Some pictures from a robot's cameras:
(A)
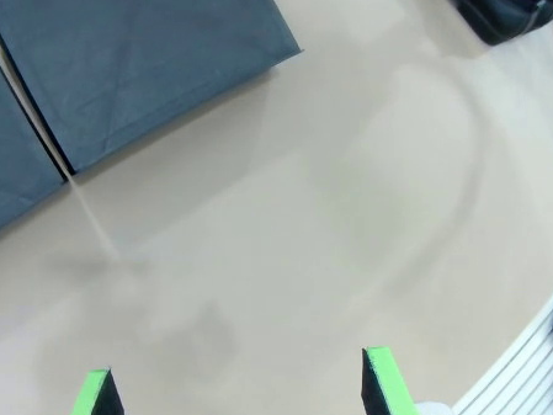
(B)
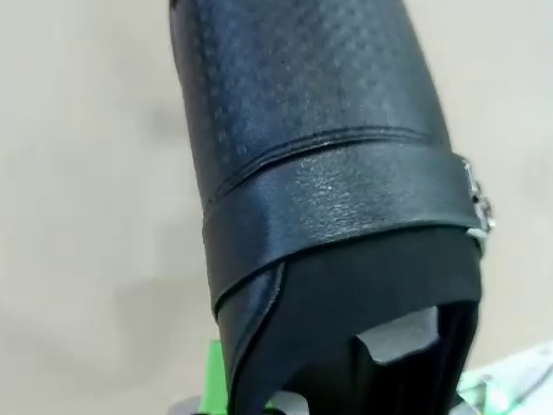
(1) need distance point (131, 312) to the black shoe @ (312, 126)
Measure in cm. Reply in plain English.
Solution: It's about 20.9 centimeters.
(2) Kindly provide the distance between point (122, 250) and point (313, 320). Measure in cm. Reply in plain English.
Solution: Somewhere around 19.5 centimeters.
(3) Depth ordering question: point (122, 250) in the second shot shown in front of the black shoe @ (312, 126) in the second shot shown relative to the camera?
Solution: nope
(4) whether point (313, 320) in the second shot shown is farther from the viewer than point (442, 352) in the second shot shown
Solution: nope
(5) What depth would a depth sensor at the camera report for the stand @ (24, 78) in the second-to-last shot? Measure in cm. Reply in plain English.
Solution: The stand @ (24, 78) in the second-to-last shot sits about 28.0 centimeters away.
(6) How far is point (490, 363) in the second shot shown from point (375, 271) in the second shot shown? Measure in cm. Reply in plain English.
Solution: Estimated: 31.8 centimeters.
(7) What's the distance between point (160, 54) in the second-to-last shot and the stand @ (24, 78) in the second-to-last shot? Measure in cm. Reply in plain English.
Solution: Around 10.5 centimeters, point to point.
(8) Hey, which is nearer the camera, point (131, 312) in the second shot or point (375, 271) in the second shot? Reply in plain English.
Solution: The nearer one is point (375, 271) in the second shot.
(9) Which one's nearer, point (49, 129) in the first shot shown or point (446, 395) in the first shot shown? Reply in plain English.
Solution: Pretty sure it's point (49, 129) in the first shot shown.
